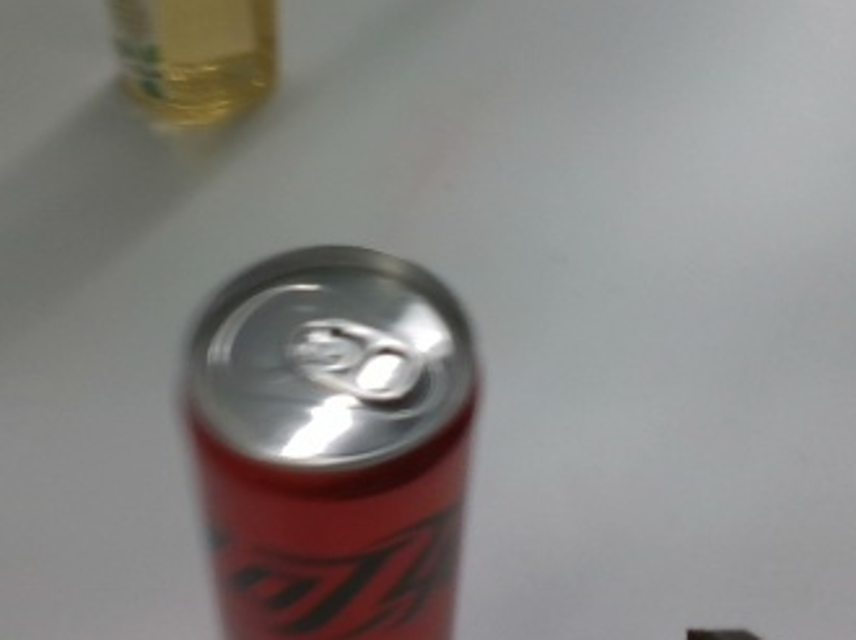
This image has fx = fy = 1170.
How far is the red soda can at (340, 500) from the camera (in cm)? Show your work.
Real span ≈ 4.5 cm
Opposite edges: (203, 500), (465, 500)
Span in the image = 465 - 203 = 262 px
Depth = focal length * real span / span in the image = 1170 * 4.5 / 262 = 20.1 cm
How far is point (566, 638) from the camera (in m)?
0.301
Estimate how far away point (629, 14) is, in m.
0.468
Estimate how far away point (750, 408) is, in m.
0.345
